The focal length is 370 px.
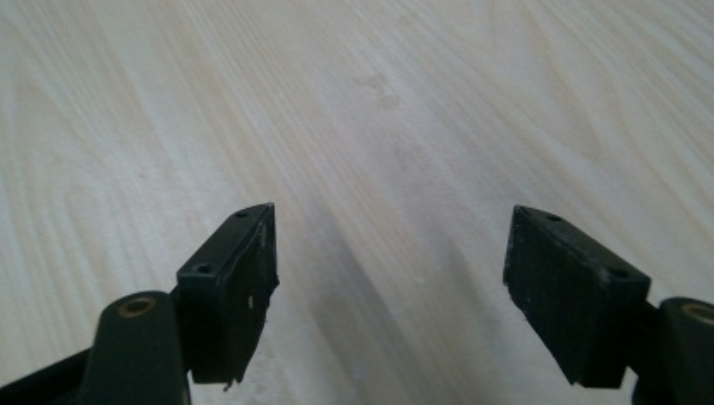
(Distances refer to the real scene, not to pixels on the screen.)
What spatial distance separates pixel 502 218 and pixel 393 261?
0.134ft

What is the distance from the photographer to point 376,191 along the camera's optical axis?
5.23 inches

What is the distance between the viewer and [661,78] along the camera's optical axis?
0.143 meters

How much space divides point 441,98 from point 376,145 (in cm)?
3.1

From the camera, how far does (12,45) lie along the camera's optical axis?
0.150 meters

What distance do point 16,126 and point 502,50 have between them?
0.191 meters

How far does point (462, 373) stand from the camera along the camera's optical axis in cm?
11.8

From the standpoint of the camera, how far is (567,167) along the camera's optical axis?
134 mm

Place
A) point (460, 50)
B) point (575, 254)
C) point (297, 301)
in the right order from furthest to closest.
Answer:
1. point (460, 50)
2. point (297, 301)
3. point (575, 254)

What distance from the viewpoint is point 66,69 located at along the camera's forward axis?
147 mm

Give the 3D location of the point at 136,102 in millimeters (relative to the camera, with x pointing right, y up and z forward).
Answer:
(-86, 39, 143)

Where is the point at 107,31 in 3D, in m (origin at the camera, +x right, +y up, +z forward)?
(-0.103, 0.070, 0.151)

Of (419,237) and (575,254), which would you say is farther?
(419,237)

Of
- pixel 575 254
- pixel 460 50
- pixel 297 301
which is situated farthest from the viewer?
pixel 460 50

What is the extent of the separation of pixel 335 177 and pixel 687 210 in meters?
0.124

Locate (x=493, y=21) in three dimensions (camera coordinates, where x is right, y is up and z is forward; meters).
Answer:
(0.055, 0.073, 0.150)

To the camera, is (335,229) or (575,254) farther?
(335,229)

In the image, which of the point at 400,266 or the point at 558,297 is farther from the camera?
the point at 400,266

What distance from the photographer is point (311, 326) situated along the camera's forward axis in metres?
0.122

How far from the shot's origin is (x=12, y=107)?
14.3 centimetres

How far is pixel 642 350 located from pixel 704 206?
0.331 feet

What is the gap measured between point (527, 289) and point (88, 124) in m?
0.161

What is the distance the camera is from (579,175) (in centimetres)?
13.4
